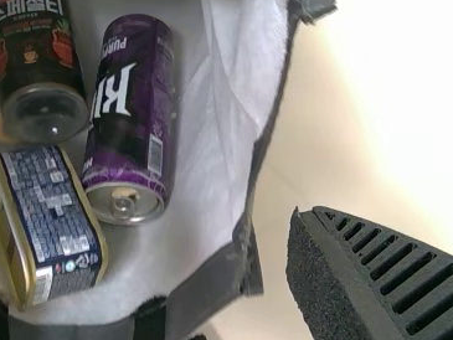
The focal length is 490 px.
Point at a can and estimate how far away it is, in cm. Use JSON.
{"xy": [51, 242], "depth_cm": 27.2}
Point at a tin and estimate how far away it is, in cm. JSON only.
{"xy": [29, 21], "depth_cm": 35.1}
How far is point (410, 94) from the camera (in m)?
0.385
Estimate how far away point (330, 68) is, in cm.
40.3
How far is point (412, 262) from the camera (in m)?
0.085
